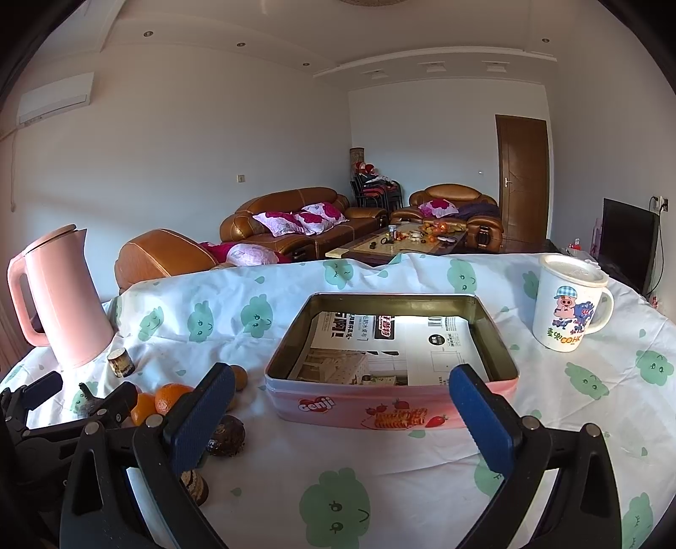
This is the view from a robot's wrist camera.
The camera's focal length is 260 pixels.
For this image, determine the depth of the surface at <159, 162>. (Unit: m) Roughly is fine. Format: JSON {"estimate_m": 1.7}
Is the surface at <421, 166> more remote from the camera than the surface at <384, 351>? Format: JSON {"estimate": true}
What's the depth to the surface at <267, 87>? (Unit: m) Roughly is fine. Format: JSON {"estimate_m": 2.5}
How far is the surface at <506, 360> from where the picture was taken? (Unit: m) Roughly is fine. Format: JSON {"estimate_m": 0.2}
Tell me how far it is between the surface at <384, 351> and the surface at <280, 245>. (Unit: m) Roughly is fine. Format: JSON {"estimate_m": 1.9}
